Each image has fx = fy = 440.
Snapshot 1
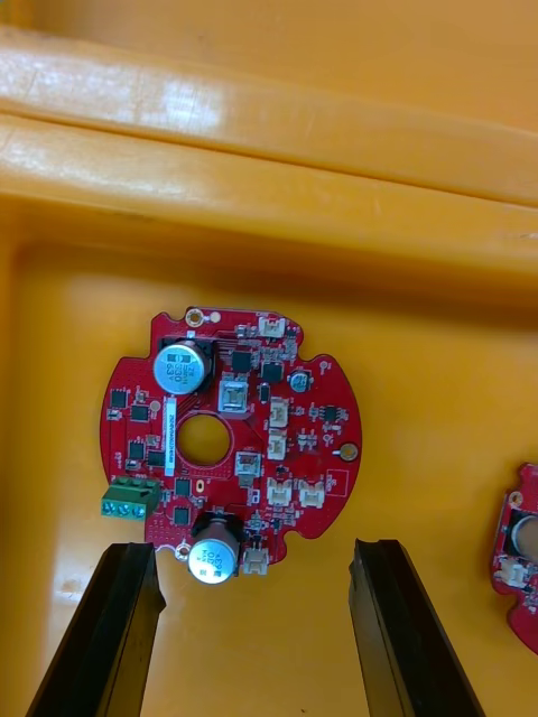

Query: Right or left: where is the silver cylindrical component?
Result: Left.
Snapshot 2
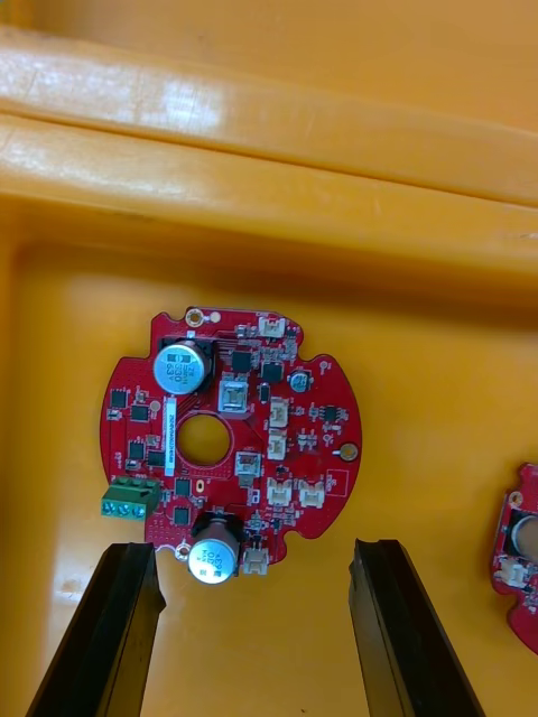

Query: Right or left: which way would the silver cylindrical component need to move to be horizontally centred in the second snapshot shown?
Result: Right.
